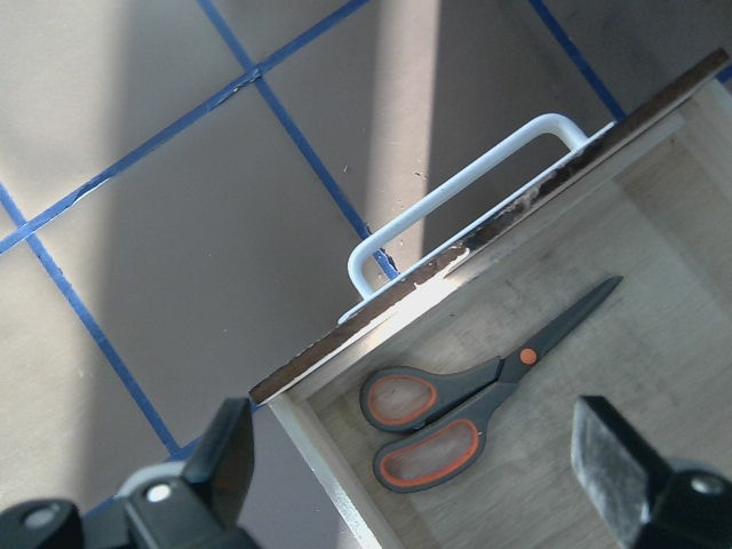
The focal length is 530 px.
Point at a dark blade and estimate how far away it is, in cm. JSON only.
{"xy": [542, 342], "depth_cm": 32.7}
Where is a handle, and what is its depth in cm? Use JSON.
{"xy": [557, 125], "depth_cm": 31.9}
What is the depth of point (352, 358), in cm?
31.4
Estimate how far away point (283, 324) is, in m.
0.441
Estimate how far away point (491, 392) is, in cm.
32.5
